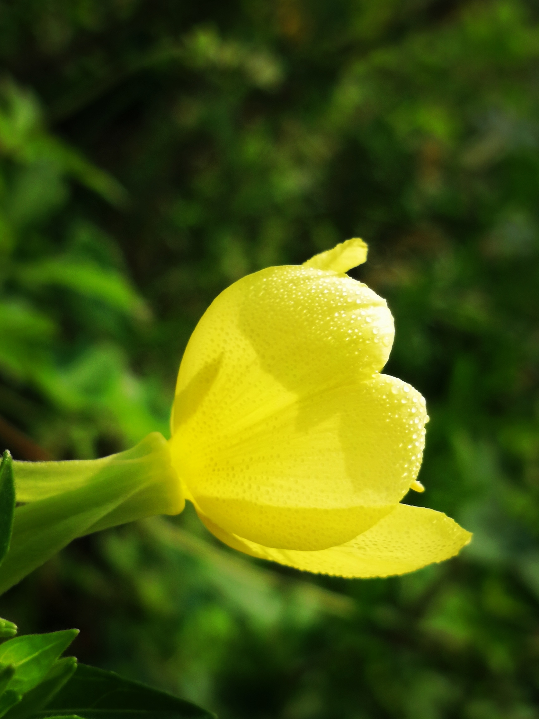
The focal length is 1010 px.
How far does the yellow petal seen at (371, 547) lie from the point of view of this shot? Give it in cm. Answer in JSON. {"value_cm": 8.5}
